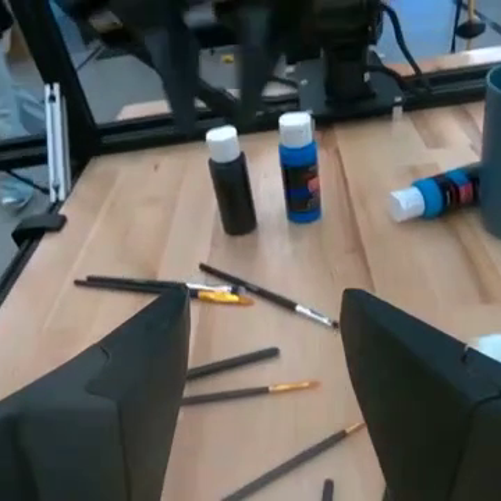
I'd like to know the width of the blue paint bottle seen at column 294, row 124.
~1.2 inches
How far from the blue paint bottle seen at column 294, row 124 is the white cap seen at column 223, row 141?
~2.4 inches
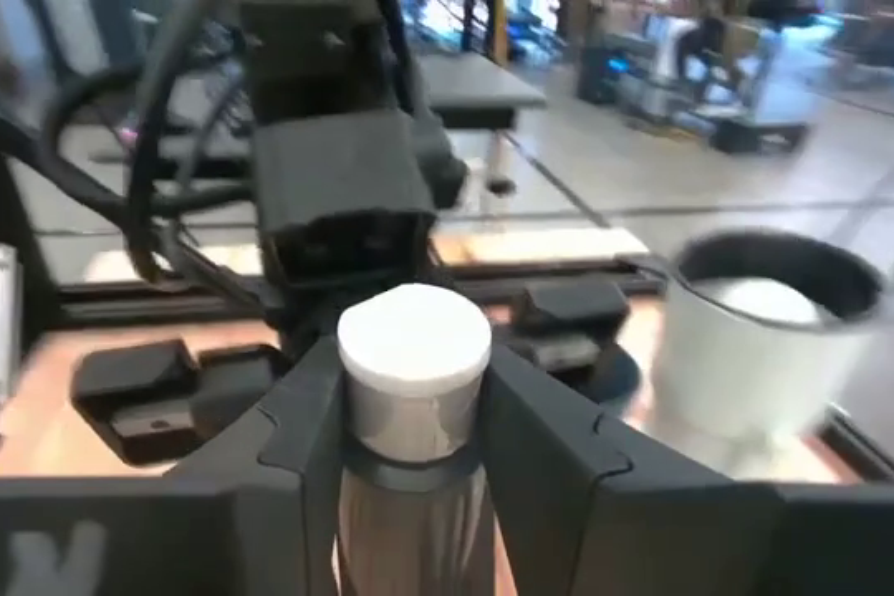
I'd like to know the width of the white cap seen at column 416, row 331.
~0.9 inches
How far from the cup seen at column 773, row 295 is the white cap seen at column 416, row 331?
~12.2 inches
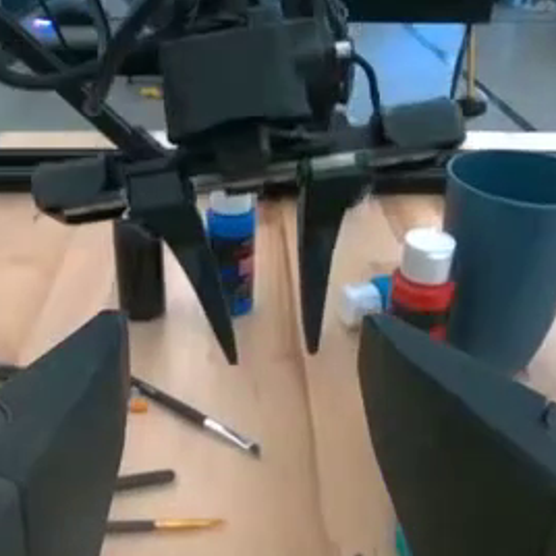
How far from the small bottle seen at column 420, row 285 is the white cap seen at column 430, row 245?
~0.9 inches
